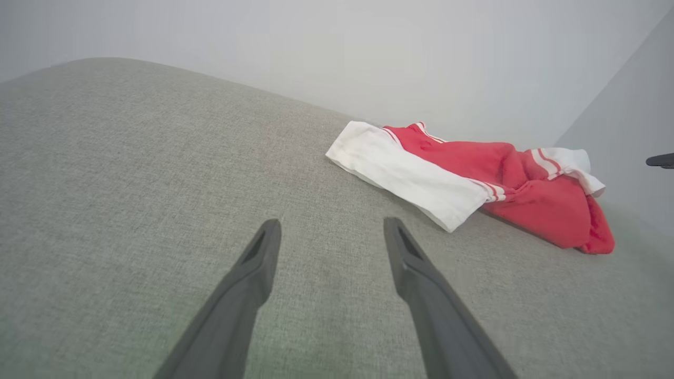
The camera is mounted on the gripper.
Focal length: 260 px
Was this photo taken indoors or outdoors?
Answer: Indoors
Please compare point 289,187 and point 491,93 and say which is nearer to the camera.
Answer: point 289,187
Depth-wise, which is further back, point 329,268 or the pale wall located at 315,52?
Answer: pale wall located at 315,52
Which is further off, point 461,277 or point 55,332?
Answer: point 461,277
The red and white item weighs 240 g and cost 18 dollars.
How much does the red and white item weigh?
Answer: 240 g
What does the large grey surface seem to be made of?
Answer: It seems to be made of woven fabric.
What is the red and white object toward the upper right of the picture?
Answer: It is a piece of clothing, mostly red with white parts.
